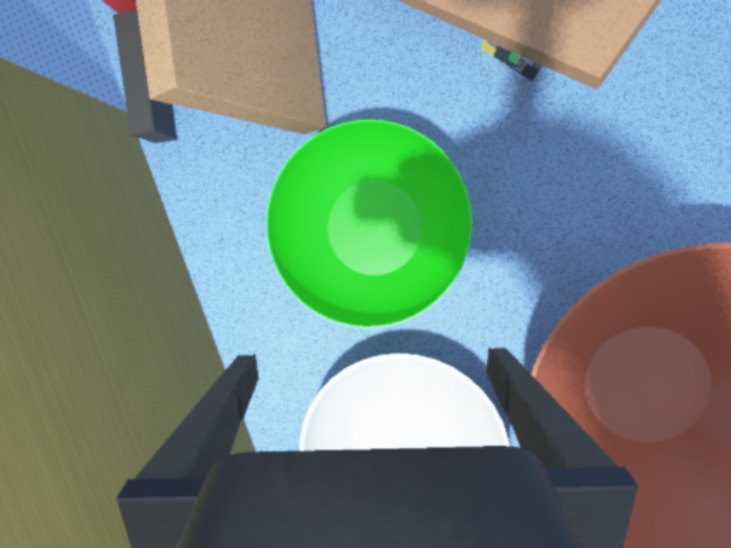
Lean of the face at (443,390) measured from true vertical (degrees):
57
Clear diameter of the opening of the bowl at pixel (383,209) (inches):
5.4
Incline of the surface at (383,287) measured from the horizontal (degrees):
41
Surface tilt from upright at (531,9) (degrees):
72
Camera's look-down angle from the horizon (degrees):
82
